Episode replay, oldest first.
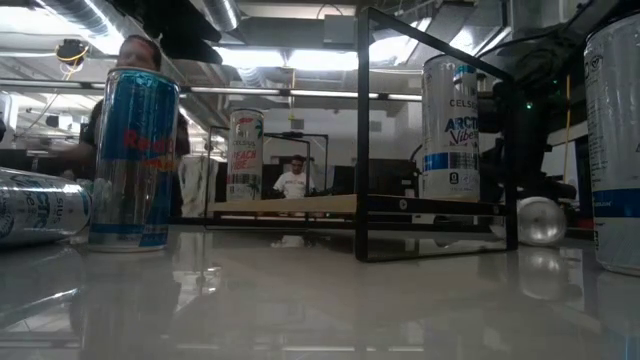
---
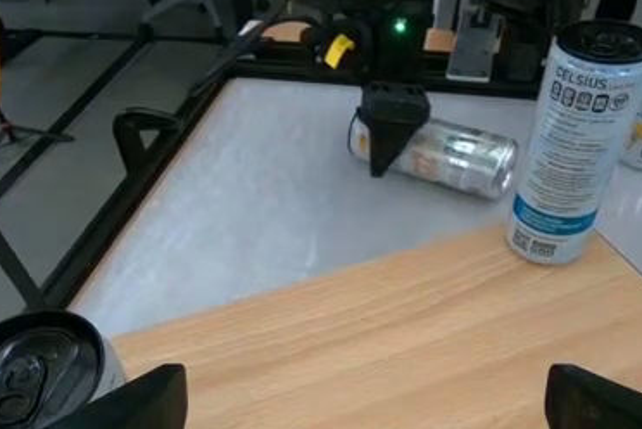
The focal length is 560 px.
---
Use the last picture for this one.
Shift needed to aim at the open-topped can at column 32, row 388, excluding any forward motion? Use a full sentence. The horizontal and vertical correction to target the open-topped can at column 32, row 388 is 10.2 cm to the left and 3.7 cm down.
